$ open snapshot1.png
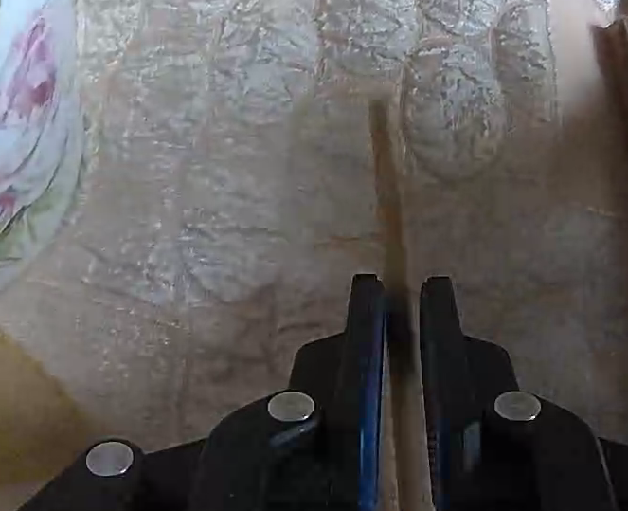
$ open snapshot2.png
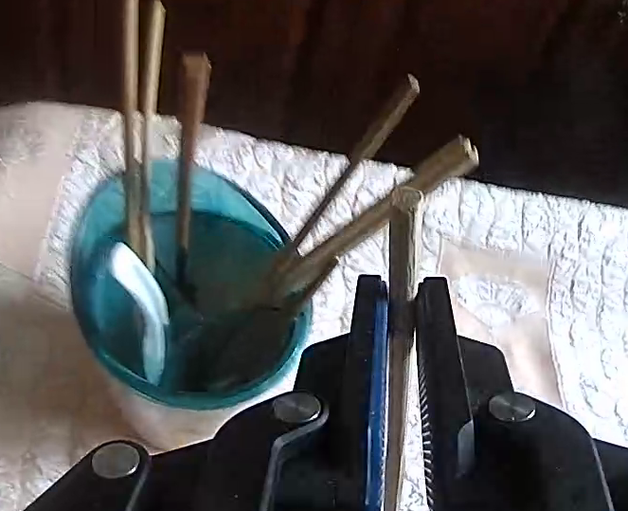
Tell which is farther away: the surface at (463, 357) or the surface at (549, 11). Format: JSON {"estimate": "surface at (549, 11)"}
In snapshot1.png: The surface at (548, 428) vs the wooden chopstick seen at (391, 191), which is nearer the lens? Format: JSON {"estimate": "surface at (548, 428)"}
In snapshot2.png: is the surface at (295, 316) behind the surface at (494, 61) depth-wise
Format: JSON {"estimate": false}
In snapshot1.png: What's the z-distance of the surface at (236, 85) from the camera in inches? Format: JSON {"estimate_in": 6.1}
